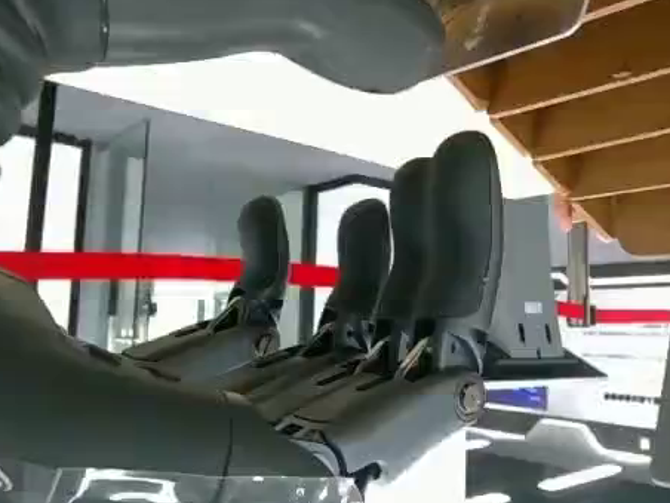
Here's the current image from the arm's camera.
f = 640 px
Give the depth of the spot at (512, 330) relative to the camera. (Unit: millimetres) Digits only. 1505
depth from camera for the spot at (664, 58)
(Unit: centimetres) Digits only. 17.0
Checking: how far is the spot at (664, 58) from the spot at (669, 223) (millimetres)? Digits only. 87
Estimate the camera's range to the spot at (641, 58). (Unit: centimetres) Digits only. 17.5
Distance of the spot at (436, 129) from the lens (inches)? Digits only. 21.8
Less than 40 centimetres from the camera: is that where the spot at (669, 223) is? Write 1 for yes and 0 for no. 1
